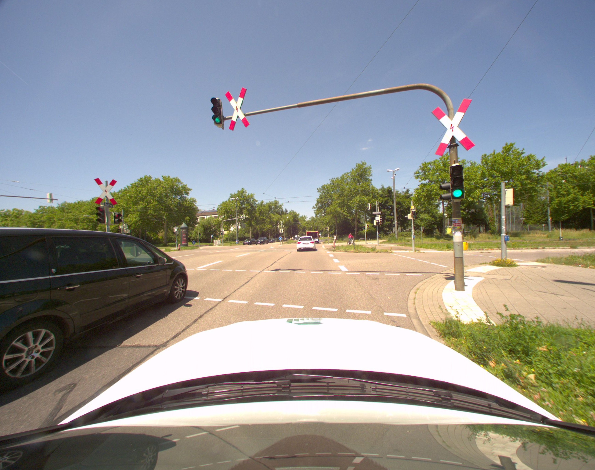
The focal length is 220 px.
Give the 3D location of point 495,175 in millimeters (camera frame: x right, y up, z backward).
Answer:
(31332, 9290, -35957)

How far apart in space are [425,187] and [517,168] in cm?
1182

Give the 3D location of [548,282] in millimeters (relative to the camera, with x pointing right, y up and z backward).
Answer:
(6567, -1268, -5909)

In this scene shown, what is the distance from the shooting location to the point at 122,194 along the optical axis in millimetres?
52962

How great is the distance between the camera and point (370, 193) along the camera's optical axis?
39.8 m

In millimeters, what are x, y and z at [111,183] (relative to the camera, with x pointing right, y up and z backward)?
(-9245, 2437, -10852)

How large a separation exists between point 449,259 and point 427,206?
3174cm

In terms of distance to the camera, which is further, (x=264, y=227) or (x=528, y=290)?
(x=264, y=227)

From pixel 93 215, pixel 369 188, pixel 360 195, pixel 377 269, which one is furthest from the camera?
pixel 93 215

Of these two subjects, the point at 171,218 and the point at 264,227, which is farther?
the point at 264,227

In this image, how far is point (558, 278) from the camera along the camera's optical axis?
244 inches

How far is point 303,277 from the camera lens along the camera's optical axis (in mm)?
7852

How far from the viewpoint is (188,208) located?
167 feet

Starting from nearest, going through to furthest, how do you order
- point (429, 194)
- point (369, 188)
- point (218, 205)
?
point (429, 194) < point (369, 188) < point (218, 205)

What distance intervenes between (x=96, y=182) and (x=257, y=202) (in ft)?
169

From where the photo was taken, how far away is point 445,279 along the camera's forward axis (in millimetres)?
6810

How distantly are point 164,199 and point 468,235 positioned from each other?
57864 millimetres

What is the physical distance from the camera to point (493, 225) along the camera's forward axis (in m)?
42.6

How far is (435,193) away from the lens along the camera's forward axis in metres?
32.4

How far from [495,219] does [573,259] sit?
43.5 meters

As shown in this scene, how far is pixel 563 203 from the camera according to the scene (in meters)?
22.0

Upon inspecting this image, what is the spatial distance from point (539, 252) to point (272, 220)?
70726 millimetres

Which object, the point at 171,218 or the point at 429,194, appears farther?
the point at 171,218
